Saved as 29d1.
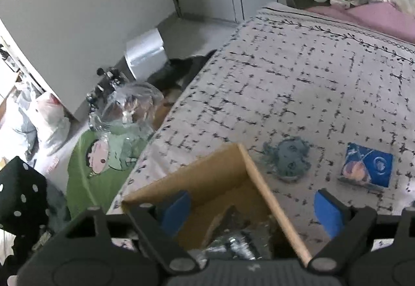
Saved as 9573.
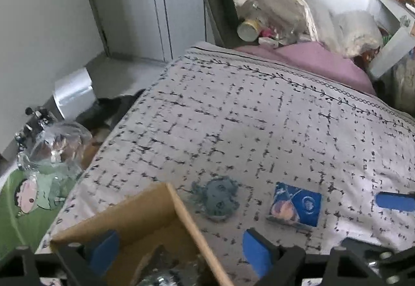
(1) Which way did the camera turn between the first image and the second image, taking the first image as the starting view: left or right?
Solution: right
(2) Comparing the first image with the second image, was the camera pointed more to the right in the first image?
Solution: no
